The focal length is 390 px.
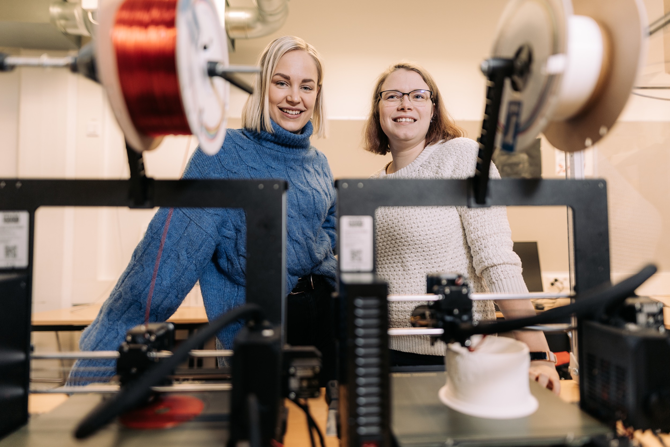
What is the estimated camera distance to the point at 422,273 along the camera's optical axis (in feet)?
3.87

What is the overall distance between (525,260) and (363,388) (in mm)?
2417

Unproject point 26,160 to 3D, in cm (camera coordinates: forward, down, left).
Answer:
(271, -43, 212)

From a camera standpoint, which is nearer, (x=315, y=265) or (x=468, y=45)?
(x=315, y=265)

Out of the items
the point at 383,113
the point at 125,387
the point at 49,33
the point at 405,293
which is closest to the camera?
the point at 125,387

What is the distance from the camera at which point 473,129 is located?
2.89 m

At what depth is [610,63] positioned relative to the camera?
0.56 metres

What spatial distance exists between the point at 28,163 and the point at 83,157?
14.0 inches

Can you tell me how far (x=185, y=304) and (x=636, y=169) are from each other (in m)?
2.63

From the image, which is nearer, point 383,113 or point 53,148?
point 383,113

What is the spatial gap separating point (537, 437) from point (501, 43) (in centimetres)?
58

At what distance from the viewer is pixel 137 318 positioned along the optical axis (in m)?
0.85

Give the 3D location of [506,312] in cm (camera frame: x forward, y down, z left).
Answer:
(107, 24, -47)

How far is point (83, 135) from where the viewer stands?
2.76 meters

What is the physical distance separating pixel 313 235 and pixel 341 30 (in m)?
2.17

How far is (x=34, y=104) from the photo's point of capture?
2713 mm

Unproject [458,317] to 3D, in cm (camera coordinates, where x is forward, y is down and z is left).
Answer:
(60, 14, -19)

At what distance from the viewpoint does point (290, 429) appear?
0.67 metres

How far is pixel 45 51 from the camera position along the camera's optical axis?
2752 millimetres

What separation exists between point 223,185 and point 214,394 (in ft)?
1.17

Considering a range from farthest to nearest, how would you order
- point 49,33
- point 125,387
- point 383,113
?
1. point 49,33
2. point 383,113
3. point 125,387

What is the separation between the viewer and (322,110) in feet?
5.01

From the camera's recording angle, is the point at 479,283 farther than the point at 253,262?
Yes
